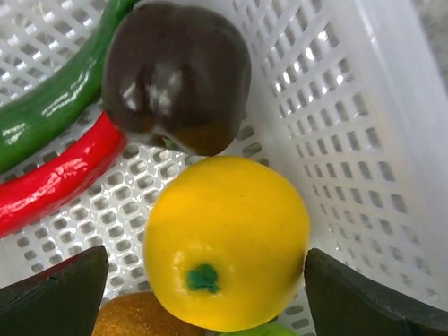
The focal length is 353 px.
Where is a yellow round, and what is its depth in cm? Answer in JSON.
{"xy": [227, 237], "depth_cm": 13.0}
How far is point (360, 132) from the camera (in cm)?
11.7
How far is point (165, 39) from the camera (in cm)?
13.1
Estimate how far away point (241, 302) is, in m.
0.134
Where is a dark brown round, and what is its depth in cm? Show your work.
Pixel: (173, 72)
Edge pixels: (104, 62), (248, 91)
Apparent span = sqrt((248 - 104)^2 + (91 - 62)^2) = 147 px
Real span ≈ 6.0 cm
Depth = focal length * real span / apparent span = 353 * 6.0 / 147 = 14.4 cm
